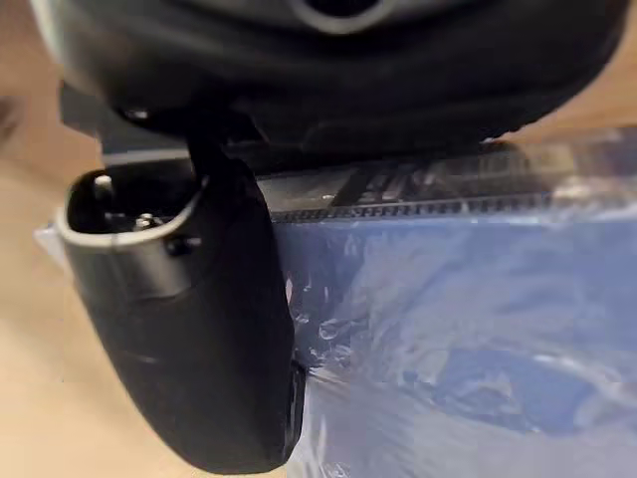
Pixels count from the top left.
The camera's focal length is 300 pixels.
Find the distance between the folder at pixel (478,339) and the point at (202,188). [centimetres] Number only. 7.1
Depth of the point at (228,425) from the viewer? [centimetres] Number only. 7.1
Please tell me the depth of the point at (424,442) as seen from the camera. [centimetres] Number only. 10.2
